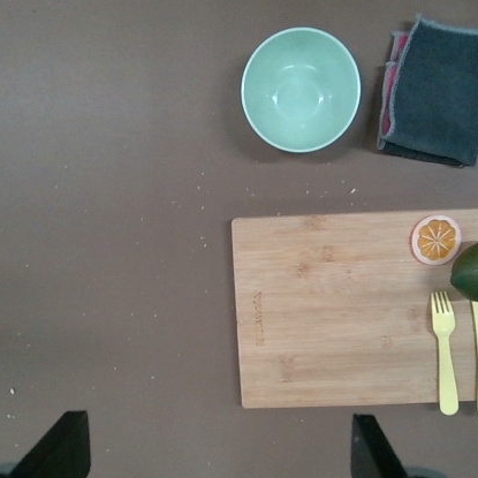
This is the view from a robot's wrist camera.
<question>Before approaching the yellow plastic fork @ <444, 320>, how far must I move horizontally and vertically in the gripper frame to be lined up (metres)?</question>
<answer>Go 0.234 m to the right and 0.049 m down.</answer>
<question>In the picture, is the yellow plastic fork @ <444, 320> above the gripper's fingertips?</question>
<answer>Yes.</answer>
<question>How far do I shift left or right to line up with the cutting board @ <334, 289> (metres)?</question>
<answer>Something like 0.109 m to the right.</answer>
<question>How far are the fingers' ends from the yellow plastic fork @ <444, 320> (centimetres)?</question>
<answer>42.0 cm, roughly.</answer>
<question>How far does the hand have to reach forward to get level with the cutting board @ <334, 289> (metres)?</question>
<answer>About 0.359 m, forward only.</answer>
